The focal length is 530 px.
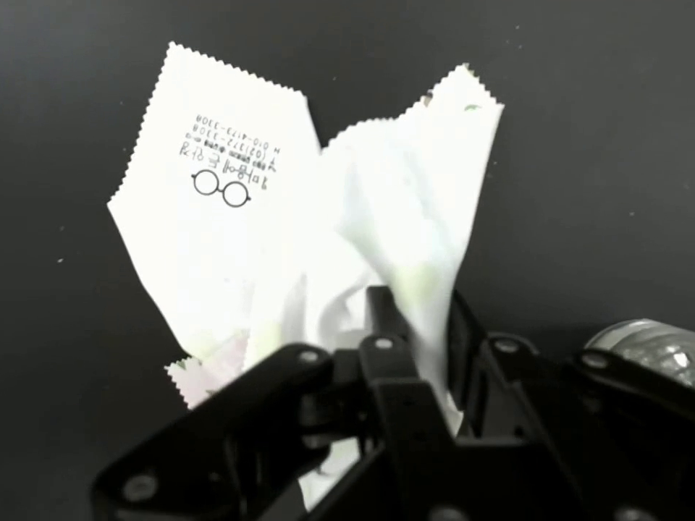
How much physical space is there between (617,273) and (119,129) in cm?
20.1

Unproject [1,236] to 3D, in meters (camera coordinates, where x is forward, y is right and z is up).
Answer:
(0.210, -0.141, 0.010)

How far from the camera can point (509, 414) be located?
109mm

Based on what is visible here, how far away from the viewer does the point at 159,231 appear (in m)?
0.21

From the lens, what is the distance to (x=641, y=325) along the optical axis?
0.20 m

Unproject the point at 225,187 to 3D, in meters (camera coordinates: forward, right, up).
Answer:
(0.206, -0.048, 0.029)

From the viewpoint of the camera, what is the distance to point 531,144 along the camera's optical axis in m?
0.20

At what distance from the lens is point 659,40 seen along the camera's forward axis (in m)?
0.20

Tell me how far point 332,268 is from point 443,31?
10.0 centimetres

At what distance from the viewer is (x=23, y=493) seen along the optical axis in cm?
22.3

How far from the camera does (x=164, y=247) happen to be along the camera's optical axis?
0.685 feet

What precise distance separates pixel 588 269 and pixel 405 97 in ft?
0.32

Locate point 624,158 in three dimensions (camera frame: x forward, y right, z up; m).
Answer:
(0.206, 0.104, 0.038)

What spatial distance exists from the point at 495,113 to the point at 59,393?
0.21 metres

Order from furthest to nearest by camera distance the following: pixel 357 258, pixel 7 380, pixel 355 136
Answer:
pixel 7 380 → pixel 355 136 → pixel 357 258

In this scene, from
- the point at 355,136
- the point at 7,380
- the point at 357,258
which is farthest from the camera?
the point at 7,380

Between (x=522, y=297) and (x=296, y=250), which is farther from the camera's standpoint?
(x=522, y=297)

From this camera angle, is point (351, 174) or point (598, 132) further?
point (598, 132)

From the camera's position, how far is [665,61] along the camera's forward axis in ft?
0.66

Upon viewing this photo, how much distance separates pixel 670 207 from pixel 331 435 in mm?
163

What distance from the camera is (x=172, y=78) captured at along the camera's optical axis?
202 mm

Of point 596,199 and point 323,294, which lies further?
point 596,199

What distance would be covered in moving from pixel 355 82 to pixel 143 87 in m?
0.08
